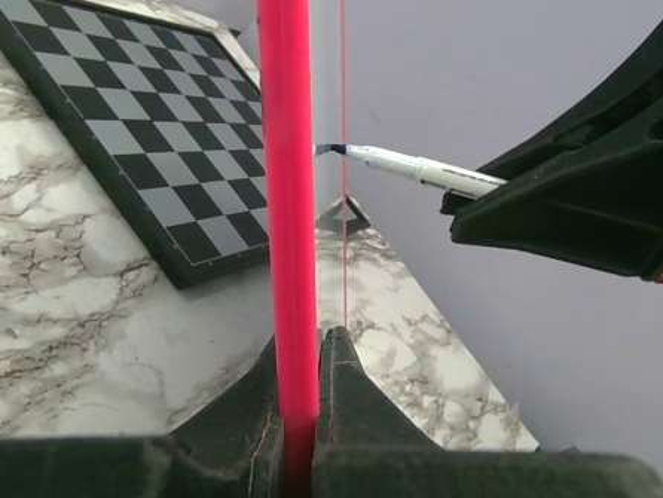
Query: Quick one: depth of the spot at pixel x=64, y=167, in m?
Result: Its depth is about 0.423 m.
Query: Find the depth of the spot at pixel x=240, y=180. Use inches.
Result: Its depth is about 21.1 in.
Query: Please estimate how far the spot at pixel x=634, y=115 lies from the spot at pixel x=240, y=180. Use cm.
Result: Roughly 37.8 cm.
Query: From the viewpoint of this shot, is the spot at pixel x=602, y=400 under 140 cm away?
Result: yes
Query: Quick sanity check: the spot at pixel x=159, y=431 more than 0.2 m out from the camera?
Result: yes
